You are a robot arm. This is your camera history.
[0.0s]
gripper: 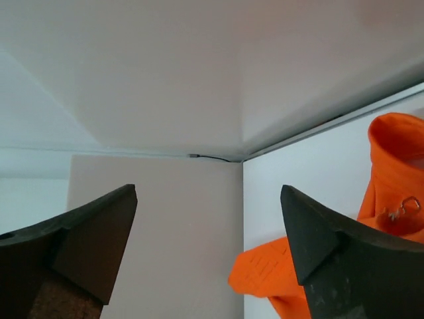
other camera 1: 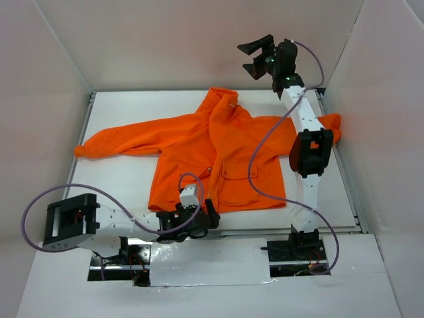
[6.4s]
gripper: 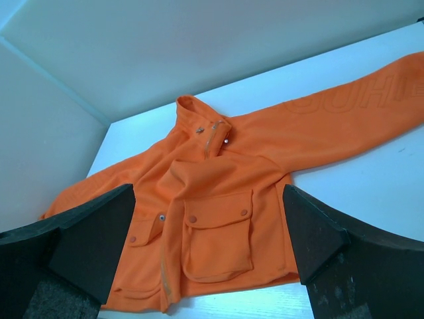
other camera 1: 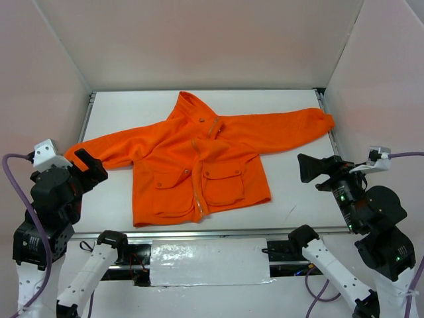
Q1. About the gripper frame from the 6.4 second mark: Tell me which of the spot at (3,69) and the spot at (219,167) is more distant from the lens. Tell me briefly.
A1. The spot at (3,69), I'd say.

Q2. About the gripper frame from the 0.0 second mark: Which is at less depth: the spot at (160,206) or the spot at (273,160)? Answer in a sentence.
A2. Pretty sure it's the spot at (273,160).

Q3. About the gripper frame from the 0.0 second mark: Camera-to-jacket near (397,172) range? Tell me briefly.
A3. 31.6 centimeters.

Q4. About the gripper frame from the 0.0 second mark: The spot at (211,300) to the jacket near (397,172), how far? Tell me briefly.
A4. Roughly 72.9 centimeters in a straight line.

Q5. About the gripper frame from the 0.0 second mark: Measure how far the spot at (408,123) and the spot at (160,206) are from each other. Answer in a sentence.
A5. They're about 71.1 centimeters apart.

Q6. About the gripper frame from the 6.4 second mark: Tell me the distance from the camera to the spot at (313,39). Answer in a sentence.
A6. Its depth is about 73.0 centimeters.

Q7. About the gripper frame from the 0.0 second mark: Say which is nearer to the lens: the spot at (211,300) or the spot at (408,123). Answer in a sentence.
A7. The spot at (408,123) is nearer the lens.

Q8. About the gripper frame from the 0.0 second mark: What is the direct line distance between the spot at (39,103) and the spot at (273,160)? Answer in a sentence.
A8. I get 53.8 centimeters.

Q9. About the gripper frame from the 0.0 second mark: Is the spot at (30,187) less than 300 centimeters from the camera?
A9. yes

